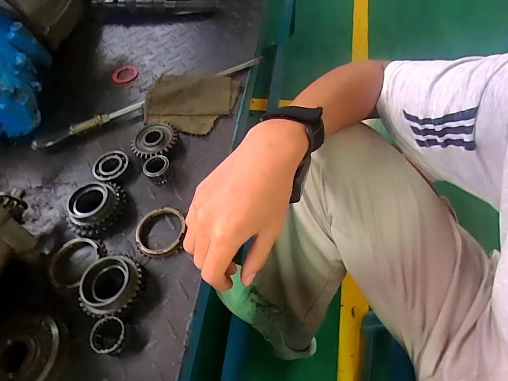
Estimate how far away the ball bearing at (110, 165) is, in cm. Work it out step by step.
Opposite edges: (92, 165), (128, 165)
True size: about 5.1 cm
Size in pixels = 128 - 92 = 36 px
Focal length: about 300 px
Distance from the camera = focal length * true size / size in pixels = 300 * 5.1 / 36 = 42.5 cm
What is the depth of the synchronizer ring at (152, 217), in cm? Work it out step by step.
Opposite edges: (135, 231), (185, 231)
True size: about 6.0 cm
Size in pixels = 185 - 135 = 50 px
Distance from the camera = focal length * true size / size in pixels = 300 * 6.0 / 50 = 36.0 cm
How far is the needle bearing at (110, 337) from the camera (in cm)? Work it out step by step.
Opposite edges: (108, 315), (108, 355)
True size: about 4.0 cm
Size in pixels = 355 - 315 = 40 px
Distance from the camera = focal length * true size / size in pixels = 300 * 4.0 / 40 = 30.0 cm
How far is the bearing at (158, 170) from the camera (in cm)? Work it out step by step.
Opposite edges: (158, 154), (158, 185)
True size: about 4.2 cm
Size in pixels = 185 - 154 = 31 px
Distance from the camera = focal length * true size / size in pixels = 300 * 4.2 / 31 = 40.6 cm
